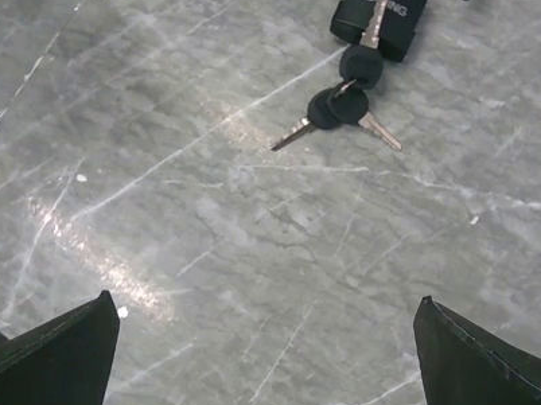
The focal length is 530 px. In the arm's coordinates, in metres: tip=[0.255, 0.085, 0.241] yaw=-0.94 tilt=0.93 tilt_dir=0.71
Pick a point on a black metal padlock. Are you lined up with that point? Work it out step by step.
Black metal padlock: pixel (403, 26)
Spot straight below the gripper: (312, 291)
Error right in the image ≈ 0.064 m
Error up in the image ≈ 0.179 m
Image right, in the arm's axes = (cos(yaw), sin(yaw)) = (cos(-0.94), sin(-0.94)) = (0.590, -0.808)
Image up, in the arm's axes = (-sin(yaw), cos(yaw)) = (0.808, 0.590)
Move = error right · image right + error up · image up = 0.064 · (0.590, -0.808) + 0.179 · (0.808, 0.590) = (0.182, 0.054) m
New position = tip + move = (0.255, 0.085) + (0.182, 0.054) = (0.437, 0.139) m
Length of the move = √(0.182² + 0.054²) = 0.190 m
Lined up (within 0.02 m)? 0.190 ≥ 0.02, so no
